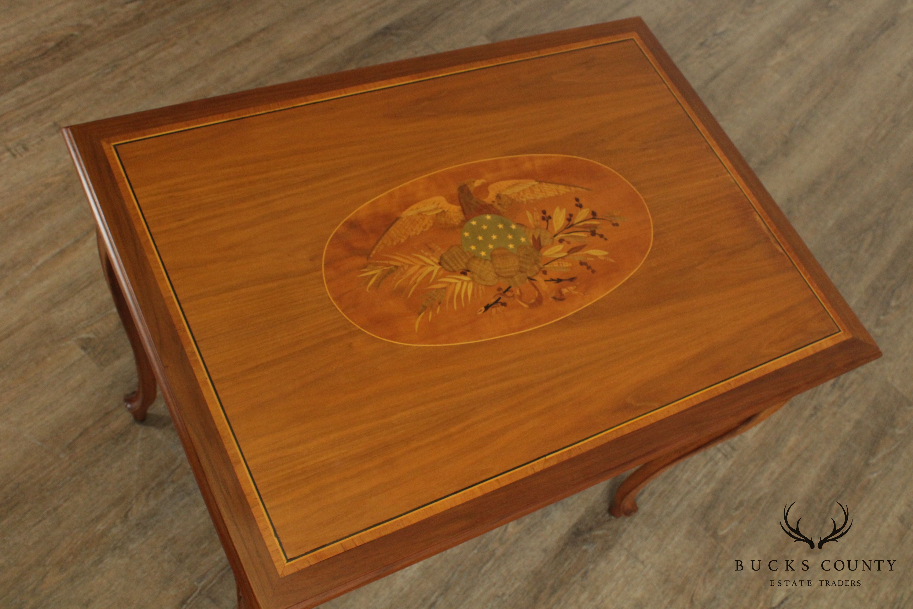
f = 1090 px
- Give an estimate of the distance between the oval inlay medallion at [488, 250] and pixel [318, 332]. Tell me briefly.
- From the oval inlay medallion at [488, 250] to pixel [318, 332] it is 0.212 m.
- does pixel [318, 332] exceed 0.8 m in distance from the camera
Return a boolean.
- true
- the depth at the oval inlay medallion at [488, 250]? Tell me briefly.
- The camera is separated from the oval inlay medallion at [488, 250] by 1.185 m.
- I need the actual distance from pixel [438, 127] to pixel [188, 315], not the on-screen one. Tell me briefly.
- Measured in 3D, the distance from pixel [438, 127] to pixel [188, 315] is 0.368 m.
- Which is closer to the camera if you compare pixel [188, 315] and pixel [438, 127]? Tell me briefly.
- Looking at pixel [188, 315] and pixel [438, 127], what sits nearer the lens is pixel [188, 315].
- Estimate the camera's range to pixel [294, 142]. Tell me briefly.
- Pixel [294, 142] is at a depth of 1.197 m.
